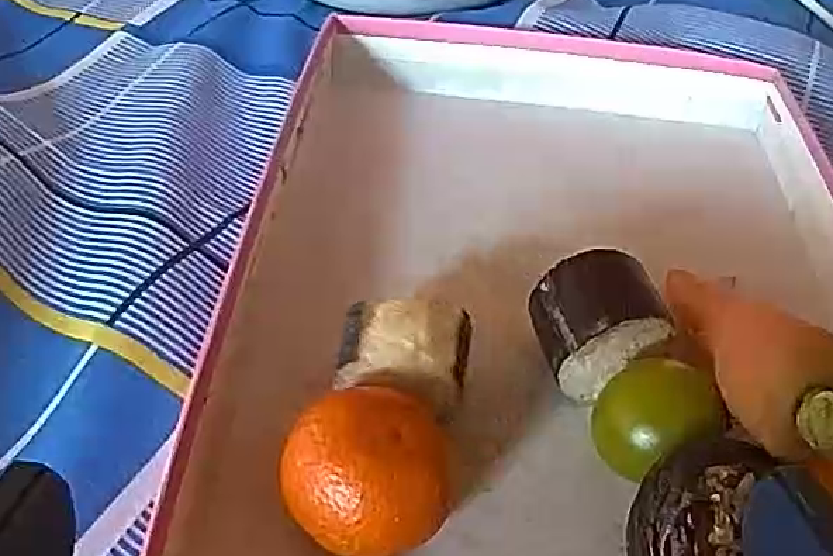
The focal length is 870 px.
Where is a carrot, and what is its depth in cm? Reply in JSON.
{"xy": [783, 358], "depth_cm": 17.5}
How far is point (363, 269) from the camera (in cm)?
26.8
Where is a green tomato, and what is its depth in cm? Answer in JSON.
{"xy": [650, 418], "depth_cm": 19.5}
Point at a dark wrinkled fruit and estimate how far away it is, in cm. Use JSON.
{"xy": [695, 549], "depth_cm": 16.9}
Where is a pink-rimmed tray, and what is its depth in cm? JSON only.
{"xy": [553, 156], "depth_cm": 32.2}
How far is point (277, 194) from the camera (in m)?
0.270
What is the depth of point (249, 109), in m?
0.339
